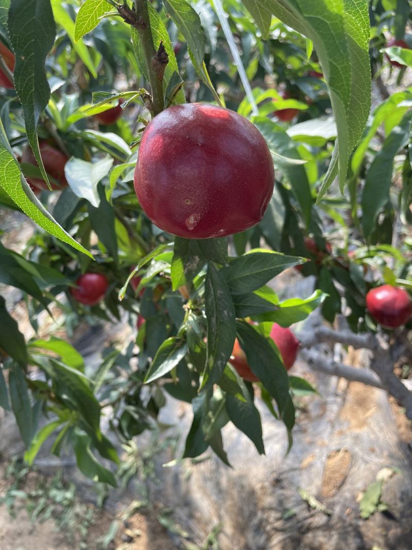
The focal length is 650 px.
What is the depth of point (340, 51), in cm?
33.7
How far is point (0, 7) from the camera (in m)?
0.42
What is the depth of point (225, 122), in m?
0.40
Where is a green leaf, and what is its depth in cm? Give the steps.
Position in the image: (217, 326)
Edges: (212, 264), (216, 381)
Size in pixels = sqrt((216 - 212)^2 + (381 - 264)^2) = 117 px
Real size: about 8.5 cm
Depth = focal length * real size / size in pixels = 650 * 8.5 / 117 = 47.2 cm
